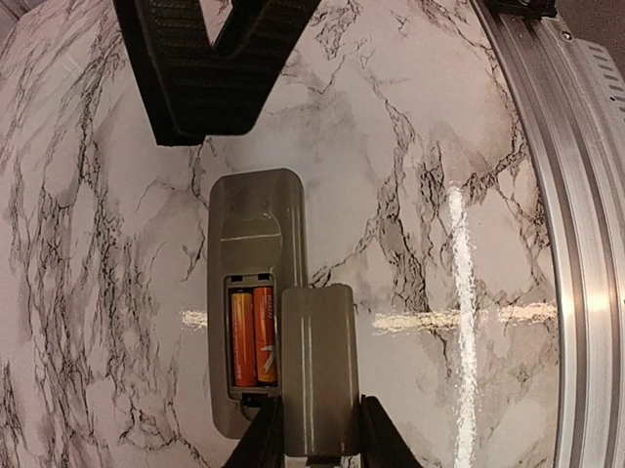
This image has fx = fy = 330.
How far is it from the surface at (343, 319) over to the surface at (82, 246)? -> 19.0 centimetres
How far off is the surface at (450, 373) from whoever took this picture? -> 14.3 centimetres
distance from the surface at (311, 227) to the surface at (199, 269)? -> 6.5 centimetres
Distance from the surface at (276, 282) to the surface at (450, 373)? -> 9.5 centimetres
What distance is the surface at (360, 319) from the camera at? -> 15.6 centimetres
